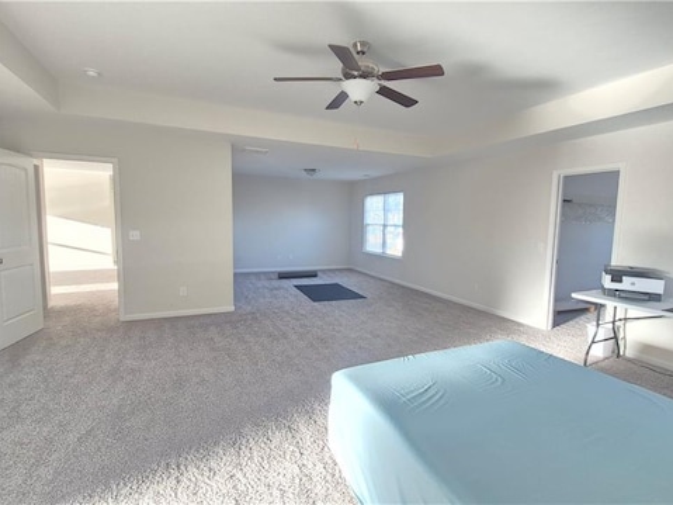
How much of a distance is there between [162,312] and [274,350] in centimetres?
205

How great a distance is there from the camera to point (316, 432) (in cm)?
221

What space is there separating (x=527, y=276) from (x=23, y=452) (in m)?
4.99

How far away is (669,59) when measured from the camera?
2541mm

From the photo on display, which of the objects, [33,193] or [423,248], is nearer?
[33,193]

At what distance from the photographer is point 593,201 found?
5375mm

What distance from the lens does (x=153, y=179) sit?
180 inches

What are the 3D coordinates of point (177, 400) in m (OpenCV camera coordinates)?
(-1.13, 1.07, 2.63)

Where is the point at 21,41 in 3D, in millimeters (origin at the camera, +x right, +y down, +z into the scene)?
(-2311, -1558, 2769)

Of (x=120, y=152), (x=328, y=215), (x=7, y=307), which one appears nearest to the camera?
(x=7, y=307)

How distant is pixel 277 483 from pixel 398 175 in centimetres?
636

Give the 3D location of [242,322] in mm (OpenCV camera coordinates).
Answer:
(-1163, 883, 4527)

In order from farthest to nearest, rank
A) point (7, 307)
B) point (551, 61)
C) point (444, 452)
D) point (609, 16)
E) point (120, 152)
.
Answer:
point (120, 152), point (7, 307), point (551, 61), point (609, 16), point (444, 452)

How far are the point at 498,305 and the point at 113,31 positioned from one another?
514cm

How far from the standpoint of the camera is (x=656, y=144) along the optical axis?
10.4 feet

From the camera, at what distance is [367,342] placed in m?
3.80

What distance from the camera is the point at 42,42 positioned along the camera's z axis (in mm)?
2789

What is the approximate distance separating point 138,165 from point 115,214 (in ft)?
2.15

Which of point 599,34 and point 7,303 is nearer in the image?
point 599,34

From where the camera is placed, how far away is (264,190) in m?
8.66

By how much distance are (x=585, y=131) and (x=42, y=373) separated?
18.1 ft

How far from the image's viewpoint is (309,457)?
6.48 feet

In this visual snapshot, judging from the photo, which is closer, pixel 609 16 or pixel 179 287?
pixel 609 16
